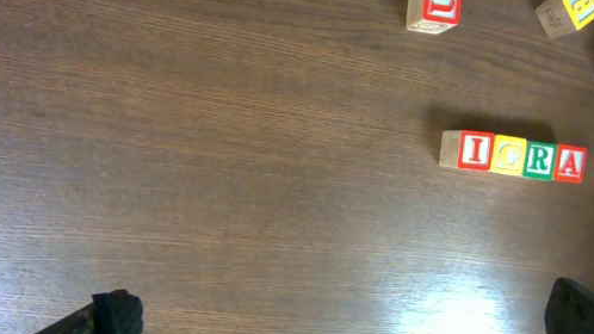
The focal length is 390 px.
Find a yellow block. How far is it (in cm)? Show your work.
Location: (511, 147)
Edge pixels: (506, 173), (511, 138)
Size in the image = √((511 - 506)² + (173 - 138)²) = 35 px
Physical size ≈ 2.9 cm
Distance = focal length · physical size / size in the image = 390 · 2.9 / 35 = 32.3 cm
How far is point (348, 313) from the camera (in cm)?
32.8
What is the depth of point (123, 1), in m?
0.266
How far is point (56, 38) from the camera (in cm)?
26.0
